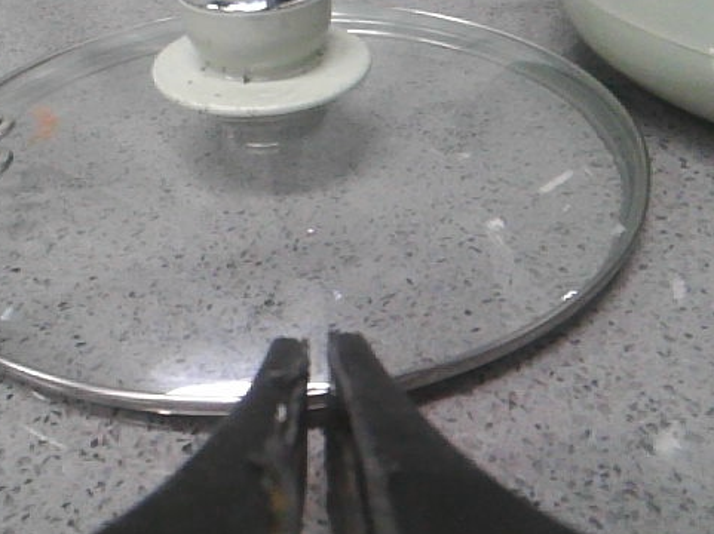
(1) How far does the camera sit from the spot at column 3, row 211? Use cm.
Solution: 23.2
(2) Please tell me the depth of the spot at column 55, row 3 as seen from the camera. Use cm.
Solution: 39.0
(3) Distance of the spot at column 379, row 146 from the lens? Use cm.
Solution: 26.0
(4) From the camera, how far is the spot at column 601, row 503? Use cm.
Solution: 15.1
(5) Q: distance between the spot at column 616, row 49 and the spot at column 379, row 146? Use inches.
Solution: 3.5
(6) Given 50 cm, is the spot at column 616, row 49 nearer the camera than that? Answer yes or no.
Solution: yes
